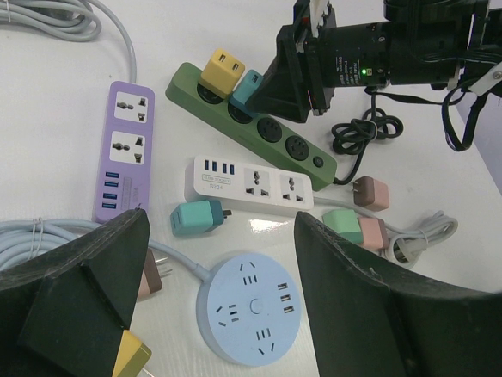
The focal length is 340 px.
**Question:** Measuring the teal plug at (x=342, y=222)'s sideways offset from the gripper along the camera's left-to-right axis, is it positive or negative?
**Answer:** positive

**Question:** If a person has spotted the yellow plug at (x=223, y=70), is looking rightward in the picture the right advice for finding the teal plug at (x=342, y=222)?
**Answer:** yes

